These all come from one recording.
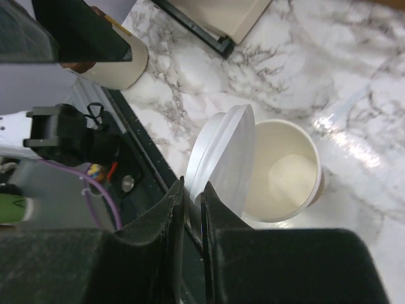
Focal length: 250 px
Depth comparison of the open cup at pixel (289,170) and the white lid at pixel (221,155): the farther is the open cup.
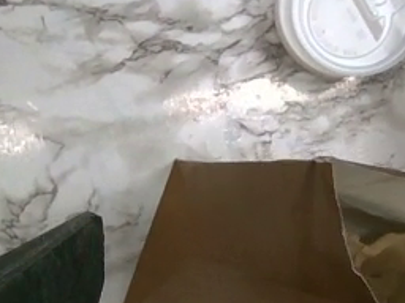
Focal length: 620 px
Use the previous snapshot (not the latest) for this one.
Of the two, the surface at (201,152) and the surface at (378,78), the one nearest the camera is the surface at (201,152).
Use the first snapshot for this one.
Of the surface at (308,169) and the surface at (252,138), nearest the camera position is the surface at (252,138).
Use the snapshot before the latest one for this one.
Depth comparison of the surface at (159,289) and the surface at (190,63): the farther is the surface at (190,63).
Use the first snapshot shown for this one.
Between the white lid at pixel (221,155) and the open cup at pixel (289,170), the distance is 155 millimeters.
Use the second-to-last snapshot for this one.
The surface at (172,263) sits 86 millimeters from the camera.
